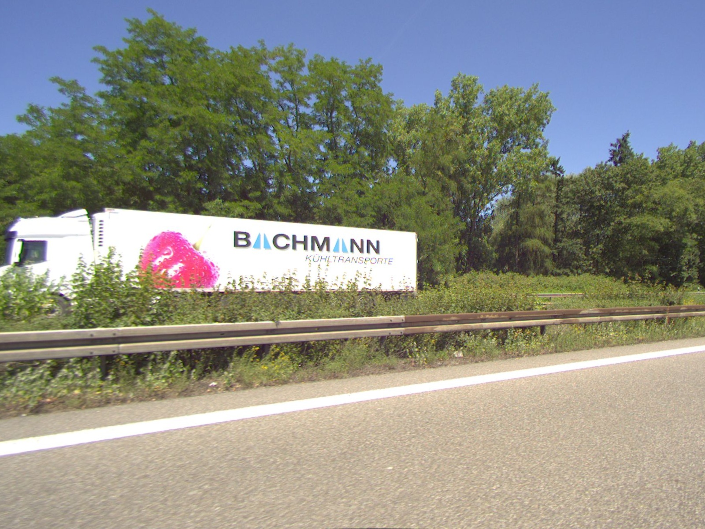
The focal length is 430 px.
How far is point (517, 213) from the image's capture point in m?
58.7

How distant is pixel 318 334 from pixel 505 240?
2491 inches

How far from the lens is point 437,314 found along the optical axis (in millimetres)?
7393

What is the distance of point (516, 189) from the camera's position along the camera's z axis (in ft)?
168

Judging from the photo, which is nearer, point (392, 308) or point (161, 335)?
point (161, 335)

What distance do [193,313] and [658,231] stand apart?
2573 inches

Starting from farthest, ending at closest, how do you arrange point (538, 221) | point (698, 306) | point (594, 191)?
point (538, 221) → point (594, 191) → point (698, 306)

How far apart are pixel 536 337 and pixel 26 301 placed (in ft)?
28.0

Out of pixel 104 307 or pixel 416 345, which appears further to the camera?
pixel 416 345

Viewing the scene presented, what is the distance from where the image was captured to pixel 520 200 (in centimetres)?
5846

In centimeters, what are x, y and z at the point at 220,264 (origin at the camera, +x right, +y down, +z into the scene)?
(-524, 1, 1775)

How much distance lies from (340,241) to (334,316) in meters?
13.4

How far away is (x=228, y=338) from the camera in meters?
5.84

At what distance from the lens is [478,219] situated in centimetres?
5751

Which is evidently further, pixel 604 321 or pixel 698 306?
pixel 698 306

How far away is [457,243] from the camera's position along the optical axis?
36.3 m

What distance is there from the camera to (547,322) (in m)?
9.56

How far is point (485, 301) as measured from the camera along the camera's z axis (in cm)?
880

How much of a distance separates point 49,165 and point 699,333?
29306 mm

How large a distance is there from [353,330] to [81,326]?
3649 mm

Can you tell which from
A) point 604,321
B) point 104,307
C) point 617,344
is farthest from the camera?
point 604,321

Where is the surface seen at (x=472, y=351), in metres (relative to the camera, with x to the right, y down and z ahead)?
(2.13, 1.48, 7.57)

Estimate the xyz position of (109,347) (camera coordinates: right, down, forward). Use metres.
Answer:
(-2.81, 0.93, 5.23)
